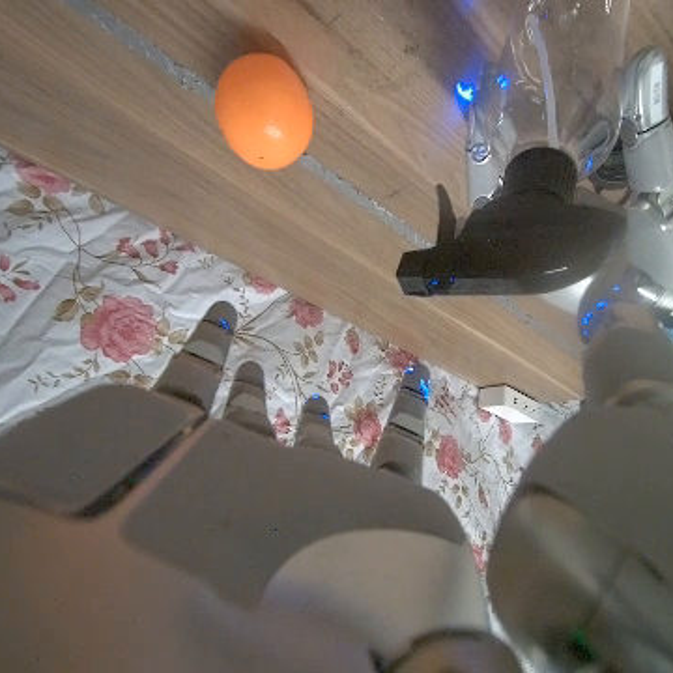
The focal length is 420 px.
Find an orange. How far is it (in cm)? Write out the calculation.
Position in the image: (262, 101)
Opposite edges: (222, 132), (306, 90)
Size in pixels = sqrt((306 - 222)**2 + (132 - 90)**2) = 94 px
Real size ~ 6.9 cm
Distance = focal length * real size / size in pixels = 420 * 6.9 / 94 = 30.8 cm
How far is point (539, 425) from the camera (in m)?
0.998
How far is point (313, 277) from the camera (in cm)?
62.0
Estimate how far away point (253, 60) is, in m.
0.303
